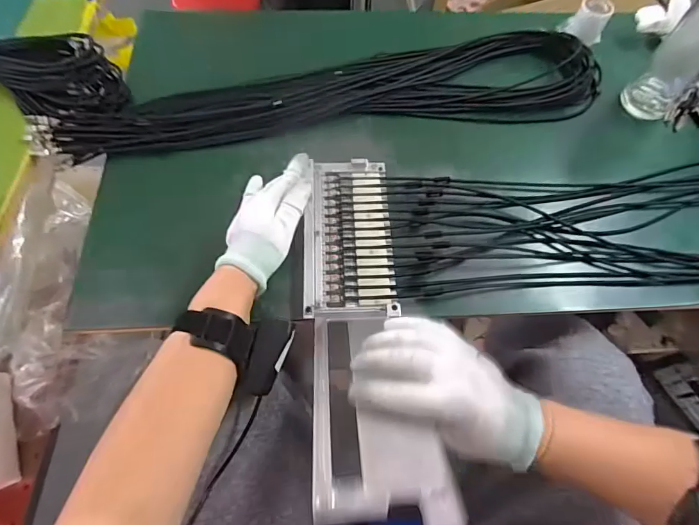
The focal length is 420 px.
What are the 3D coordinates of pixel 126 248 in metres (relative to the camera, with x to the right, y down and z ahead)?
(-0.278, -0.017, 0.517)

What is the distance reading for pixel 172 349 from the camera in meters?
0.34

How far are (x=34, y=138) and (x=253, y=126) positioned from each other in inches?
9.86

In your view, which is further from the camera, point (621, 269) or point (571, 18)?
point (571, 18)

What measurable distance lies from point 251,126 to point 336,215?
0.576ft

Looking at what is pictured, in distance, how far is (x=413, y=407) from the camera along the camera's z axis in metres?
0.30

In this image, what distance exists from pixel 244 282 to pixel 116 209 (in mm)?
241

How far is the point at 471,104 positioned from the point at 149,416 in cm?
54.7

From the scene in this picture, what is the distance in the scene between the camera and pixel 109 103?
51.8cm

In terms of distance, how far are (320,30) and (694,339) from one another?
98.9 centimetres

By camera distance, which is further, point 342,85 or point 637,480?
point 342,85

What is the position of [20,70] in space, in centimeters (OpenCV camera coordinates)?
(-41.3, -24.0, 52.2)

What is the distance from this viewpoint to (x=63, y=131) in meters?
0.50

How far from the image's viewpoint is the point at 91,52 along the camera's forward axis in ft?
1.73

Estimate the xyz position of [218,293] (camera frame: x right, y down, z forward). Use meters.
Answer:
(-0.117, 0.028, 0.373)

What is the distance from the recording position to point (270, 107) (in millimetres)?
544

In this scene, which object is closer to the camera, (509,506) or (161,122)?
(509,506)

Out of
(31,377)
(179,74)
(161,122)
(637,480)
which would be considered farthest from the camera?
(31,377)

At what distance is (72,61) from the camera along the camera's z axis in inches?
20.03

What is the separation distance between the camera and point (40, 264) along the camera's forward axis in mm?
728

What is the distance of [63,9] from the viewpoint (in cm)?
59.5

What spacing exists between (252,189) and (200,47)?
261 mm

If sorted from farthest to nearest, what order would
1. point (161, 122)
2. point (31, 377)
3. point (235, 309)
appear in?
point (31, 377) > point (161, 122) > point (235, 309)
